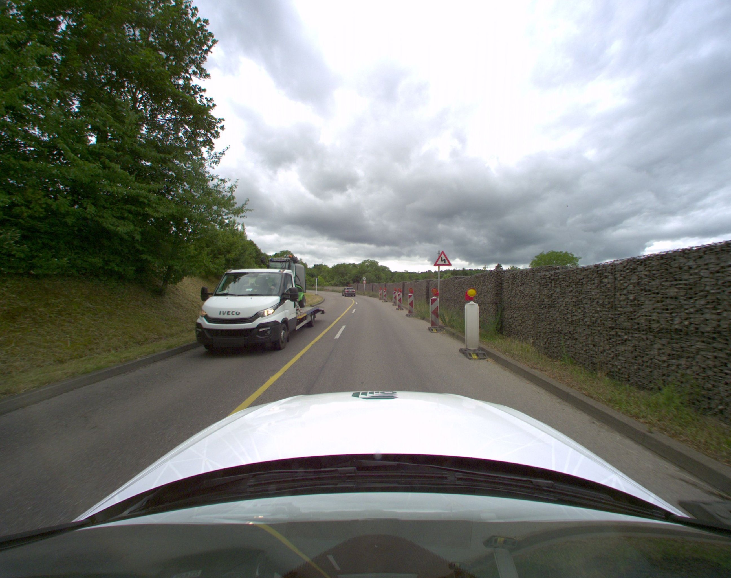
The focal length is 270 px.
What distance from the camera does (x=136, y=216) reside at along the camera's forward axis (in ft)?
28.7

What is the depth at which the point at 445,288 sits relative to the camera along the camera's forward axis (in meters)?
13.6

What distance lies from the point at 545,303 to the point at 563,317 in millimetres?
606

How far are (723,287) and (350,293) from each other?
41.6 metres

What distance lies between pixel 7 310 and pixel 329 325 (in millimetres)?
8366

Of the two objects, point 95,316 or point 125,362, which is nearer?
point 125,362

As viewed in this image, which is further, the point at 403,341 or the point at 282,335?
the point at 403,341

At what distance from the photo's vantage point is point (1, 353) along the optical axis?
4949 millimetres

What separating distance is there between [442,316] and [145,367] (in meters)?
9.99

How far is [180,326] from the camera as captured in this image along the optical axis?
30.5 feet

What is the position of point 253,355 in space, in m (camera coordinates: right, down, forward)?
(-2.79, 1.61, 6.54)

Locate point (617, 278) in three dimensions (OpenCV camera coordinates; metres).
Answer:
(3.74, -0.14, 4.14)

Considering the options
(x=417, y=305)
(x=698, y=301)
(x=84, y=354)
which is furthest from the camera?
(x=417, y=305)

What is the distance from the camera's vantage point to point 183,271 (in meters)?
10.3

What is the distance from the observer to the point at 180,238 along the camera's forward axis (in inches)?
398

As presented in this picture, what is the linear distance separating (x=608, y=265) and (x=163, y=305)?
1244 cm

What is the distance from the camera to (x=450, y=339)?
320 inches

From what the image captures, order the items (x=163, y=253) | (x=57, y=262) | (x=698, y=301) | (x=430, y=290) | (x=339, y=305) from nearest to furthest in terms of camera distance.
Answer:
(x=698, y=301)
(x=57, y=262)
(x=163, y=253)
(x=430, y=290)
(x=339, y=305)

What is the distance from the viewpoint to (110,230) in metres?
8.37

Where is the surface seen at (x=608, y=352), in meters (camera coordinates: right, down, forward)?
(3.74, 1.02, 4.31)

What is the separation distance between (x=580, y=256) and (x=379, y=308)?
73903mm

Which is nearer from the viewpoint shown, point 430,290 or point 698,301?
point 698,301

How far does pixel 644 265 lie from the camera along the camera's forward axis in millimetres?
3769
